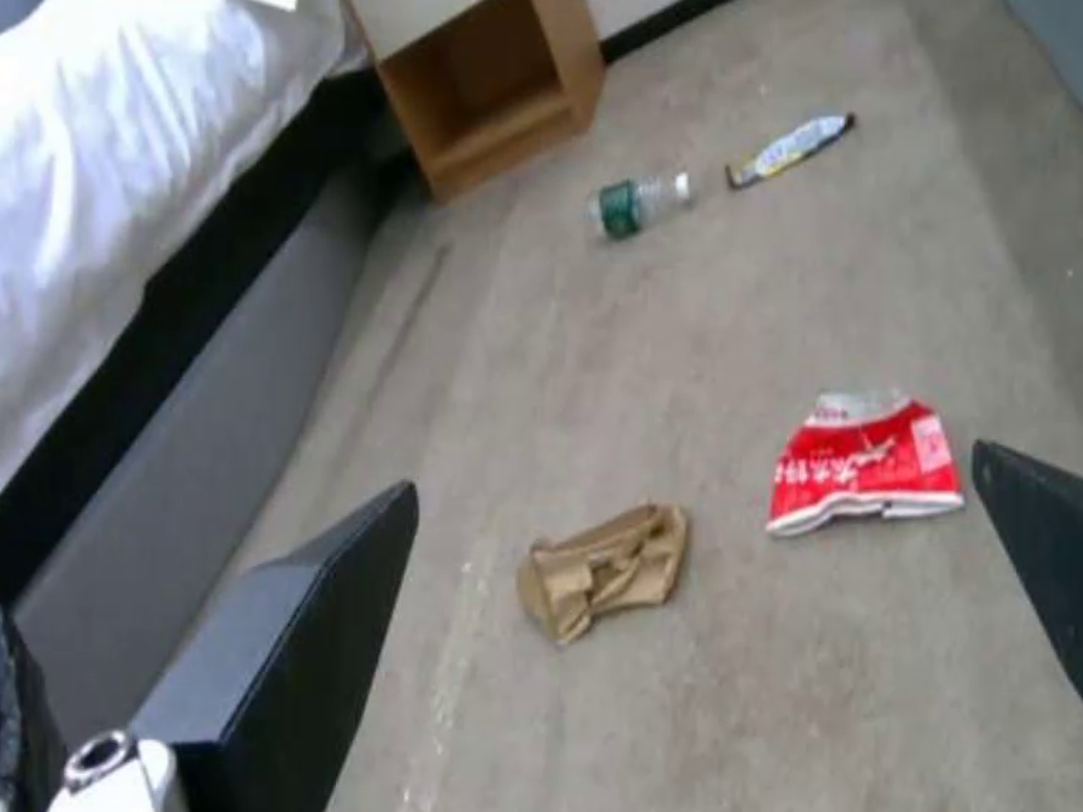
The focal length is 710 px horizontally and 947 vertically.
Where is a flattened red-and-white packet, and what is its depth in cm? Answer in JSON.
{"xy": [858, 464], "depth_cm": 62.5}
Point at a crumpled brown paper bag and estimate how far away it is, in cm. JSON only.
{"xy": [607, 570], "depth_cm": 66.5}
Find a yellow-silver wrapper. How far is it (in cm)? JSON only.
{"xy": [791, 148], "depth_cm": 106.9}
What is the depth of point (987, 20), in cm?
107.7
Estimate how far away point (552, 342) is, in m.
1.03
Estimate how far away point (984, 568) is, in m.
0.54
